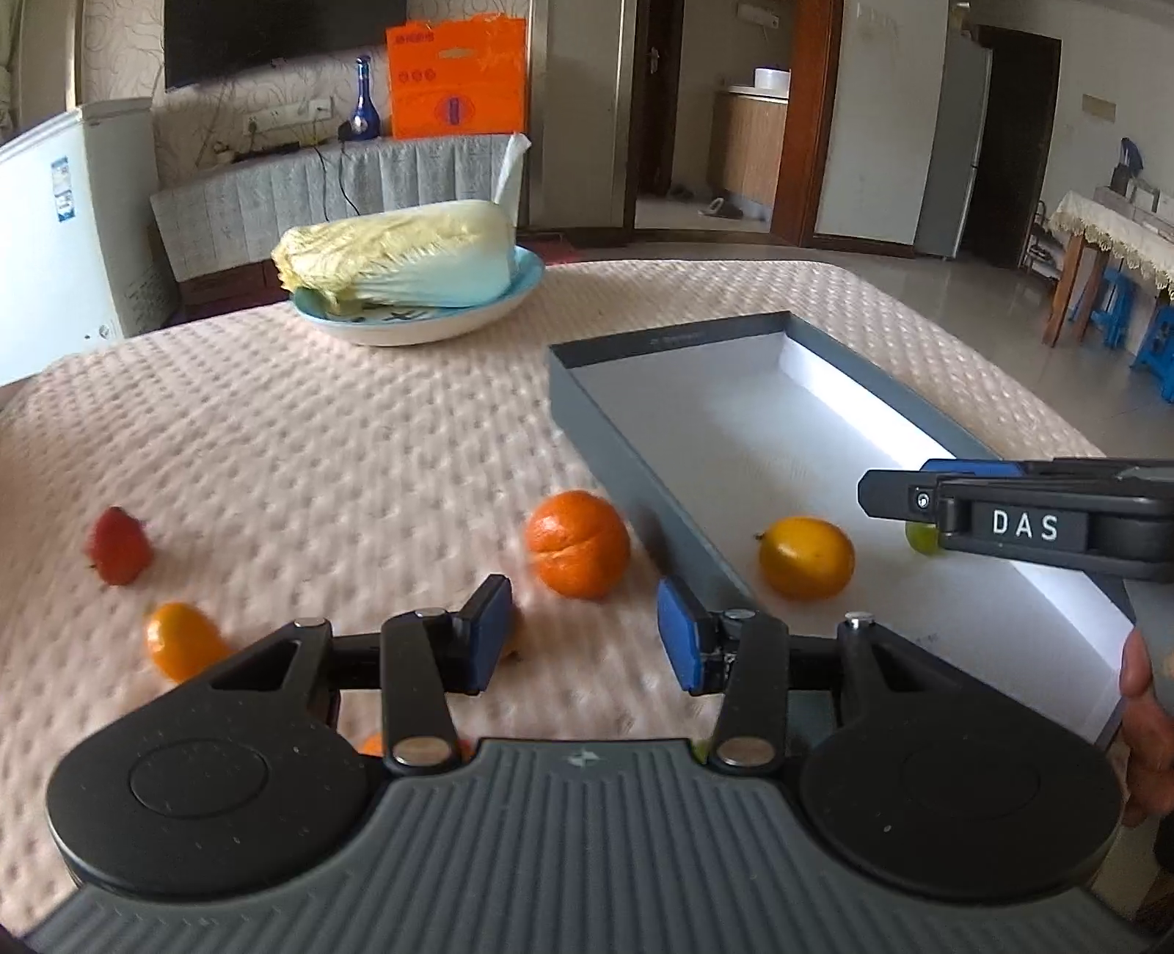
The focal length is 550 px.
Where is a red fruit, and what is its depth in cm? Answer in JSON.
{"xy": [119, 551], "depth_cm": 18.0}
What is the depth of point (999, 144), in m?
2.483
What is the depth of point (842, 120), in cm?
207.5
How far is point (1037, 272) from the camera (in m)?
2.847
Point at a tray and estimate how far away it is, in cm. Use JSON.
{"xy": [715, 432], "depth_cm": 29.5}
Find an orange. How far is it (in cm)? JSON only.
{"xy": [577, 538], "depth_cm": 19.4}
